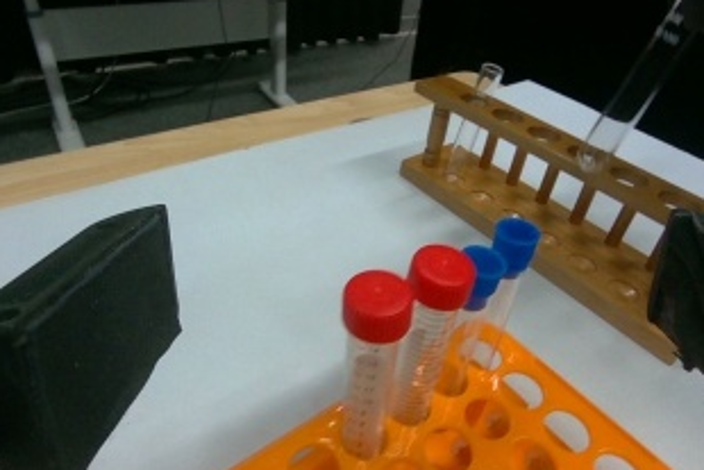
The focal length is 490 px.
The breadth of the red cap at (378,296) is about 1.9 centimetres.
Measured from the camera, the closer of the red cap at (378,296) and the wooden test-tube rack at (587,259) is the red cap.
